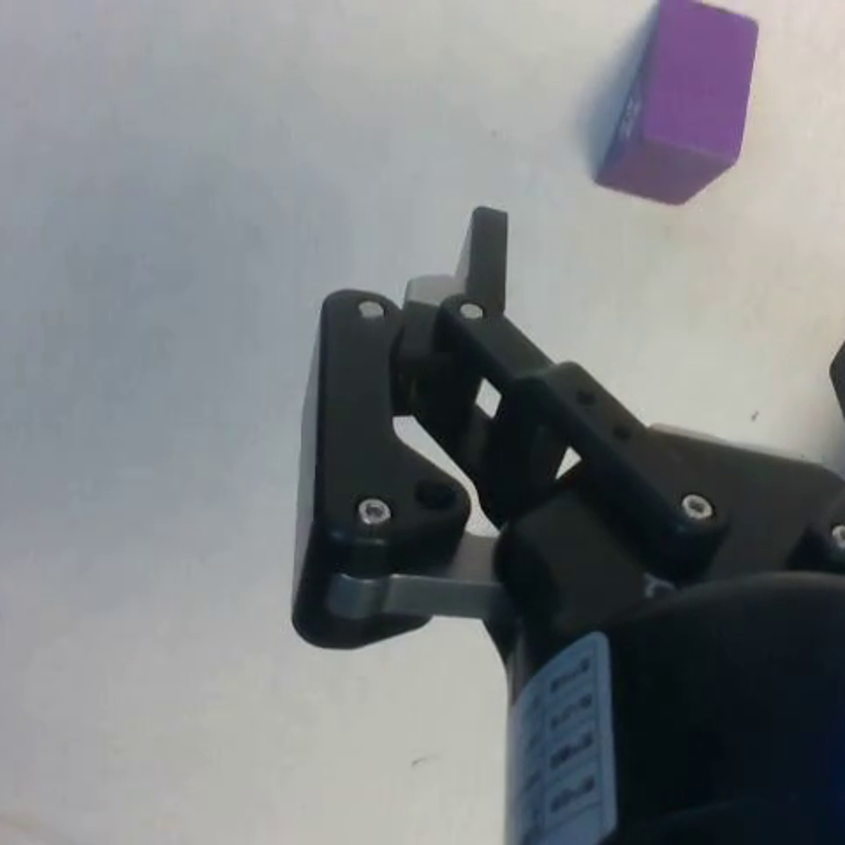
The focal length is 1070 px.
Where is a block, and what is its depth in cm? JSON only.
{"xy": [675, 95], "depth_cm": 29.1}
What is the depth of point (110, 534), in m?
0.419
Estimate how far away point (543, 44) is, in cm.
30.5
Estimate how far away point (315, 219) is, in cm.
33.7
